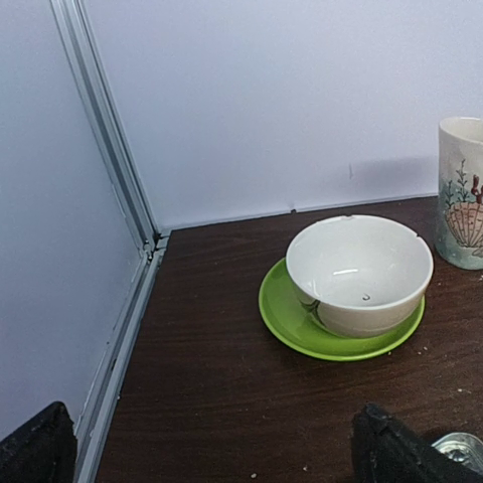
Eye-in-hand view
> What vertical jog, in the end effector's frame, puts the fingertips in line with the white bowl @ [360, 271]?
The gripper's vertical error to the white bowl @ [360, 271], expressed in its own frame, is 49 mm down.
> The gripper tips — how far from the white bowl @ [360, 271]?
The gap is 242 mm.
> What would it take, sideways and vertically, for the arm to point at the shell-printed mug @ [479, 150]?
Move the gripper 222 mm to the right and 76 mm up.
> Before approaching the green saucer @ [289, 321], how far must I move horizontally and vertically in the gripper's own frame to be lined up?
In gripper coordinates, pointing the fingers straight at the green saucer @ [289, 321] calls for a shift of 66 mm to the right and 86 mm down.
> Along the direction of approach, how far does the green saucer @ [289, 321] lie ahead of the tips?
About 172 mm.
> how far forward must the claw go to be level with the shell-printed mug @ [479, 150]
Looks like 167 mm.
